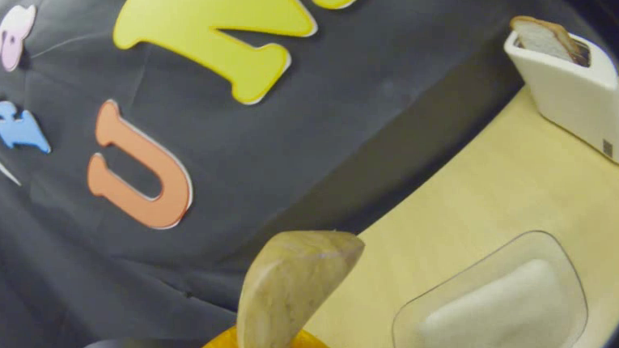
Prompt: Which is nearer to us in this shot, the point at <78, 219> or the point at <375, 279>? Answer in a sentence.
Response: Comparing the point at <78, 219> with the point at <375, 279>, the nearer to the camera is the point at <375, 279>.

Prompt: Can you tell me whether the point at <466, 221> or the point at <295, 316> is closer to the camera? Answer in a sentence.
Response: Of the point at <466, 221> and the point at <295, 316>, the shallower in depth is the point at <295, 316>.

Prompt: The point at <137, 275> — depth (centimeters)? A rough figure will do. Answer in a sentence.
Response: The camera depth at the point at <137, 275> is 68cm.

